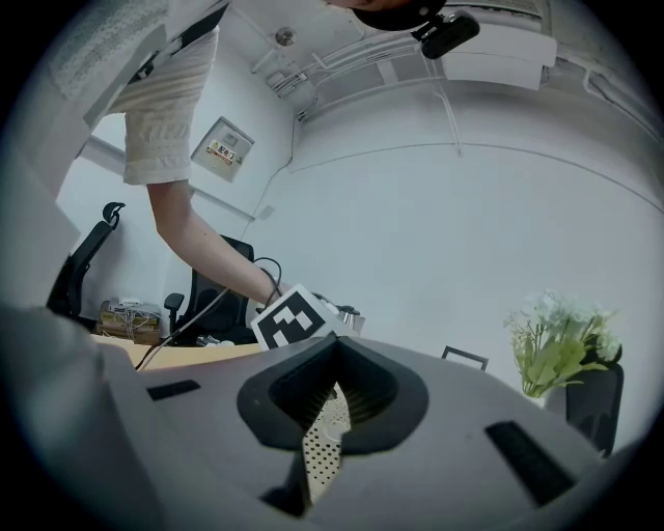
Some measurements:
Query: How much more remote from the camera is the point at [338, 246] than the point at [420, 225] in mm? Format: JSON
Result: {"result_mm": 237}
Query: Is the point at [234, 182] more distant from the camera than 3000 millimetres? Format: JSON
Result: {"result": false}
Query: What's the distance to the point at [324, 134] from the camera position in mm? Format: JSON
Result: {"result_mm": 1360}
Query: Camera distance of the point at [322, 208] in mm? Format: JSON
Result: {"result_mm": 1115}
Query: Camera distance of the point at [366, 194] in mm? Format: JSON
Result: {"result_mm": 940}
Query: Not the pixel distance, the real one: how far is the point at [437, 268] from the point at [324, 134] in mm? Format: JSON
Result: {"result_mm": 1633}
